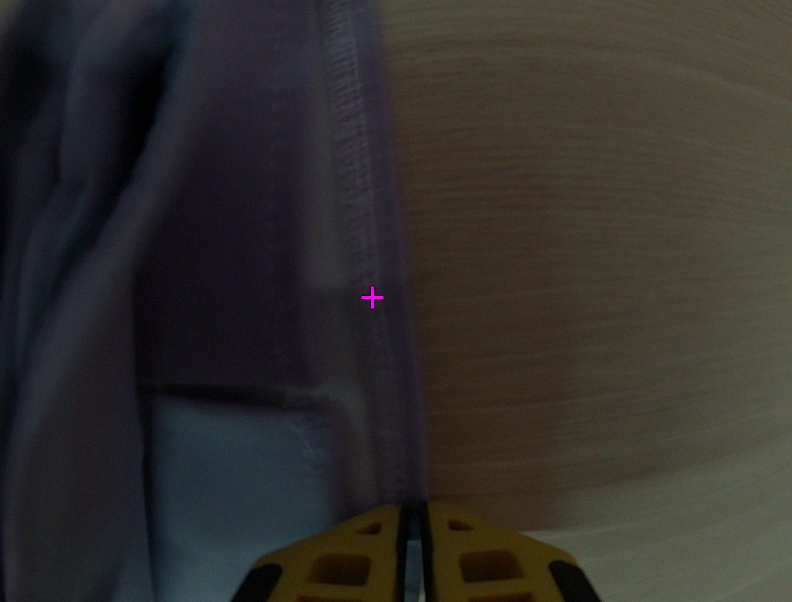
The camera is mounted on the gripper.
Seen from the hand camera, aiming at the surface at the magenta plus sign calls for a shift up.
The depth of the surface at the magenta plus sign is 7.5 centimeters.
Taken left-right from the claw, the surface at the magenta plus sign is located 0.9 centimeters to the left.
